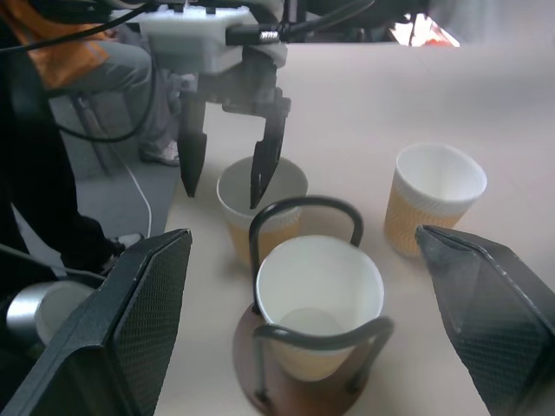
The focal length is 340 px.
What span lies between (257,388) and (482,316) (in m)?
0.203

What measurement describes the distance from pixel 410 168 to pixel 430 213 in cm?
4.8

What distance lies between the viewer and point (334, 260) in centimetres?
22.0

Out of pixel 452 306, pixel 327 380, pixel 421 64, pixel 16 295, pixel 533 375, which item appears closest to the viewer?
pixel 533 375

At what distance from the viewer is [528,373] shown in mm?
60

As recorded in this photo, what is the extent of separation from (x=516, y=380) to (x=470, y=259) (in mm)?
24

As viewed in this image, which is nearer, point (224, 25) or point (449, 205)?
point (224, 25)

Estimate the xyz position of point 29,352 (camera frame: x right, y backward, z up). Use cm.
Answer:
(-26.7, -37.0, -15.6)

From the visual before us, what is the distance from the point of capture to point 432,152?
30.7 cm

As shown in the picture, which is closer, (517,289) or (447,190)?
(517,289)

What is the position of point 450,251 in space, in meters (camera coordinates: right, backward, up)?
(0.043, -0.084, -0.010)

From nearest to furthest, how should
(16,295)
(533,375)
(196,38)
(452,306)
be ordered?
1. (533,375)
2. (452,306)
3. (196,38)
4. (16,295)

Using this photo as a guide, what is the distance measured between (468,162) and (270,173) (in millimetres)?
178

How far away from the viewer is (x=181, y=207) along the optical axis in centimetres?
36.2

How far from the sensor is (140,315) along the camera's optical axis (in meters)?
0.065

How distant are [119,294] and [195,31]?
0.130m

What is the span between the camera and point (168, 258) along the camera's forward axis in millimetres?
82

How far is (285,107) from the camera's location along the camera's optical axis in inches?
9.51

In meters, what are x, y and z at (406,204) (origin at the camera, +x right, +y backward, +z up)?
(0.110, -0.285, 0.004)

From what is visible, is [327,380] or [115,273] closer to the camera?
[115,273]

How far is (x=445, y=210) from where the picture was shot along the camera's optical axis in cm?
27.4

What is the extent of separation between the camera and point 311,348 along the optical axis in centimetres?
14.9

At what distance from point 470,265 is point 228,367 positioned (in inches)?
8.61
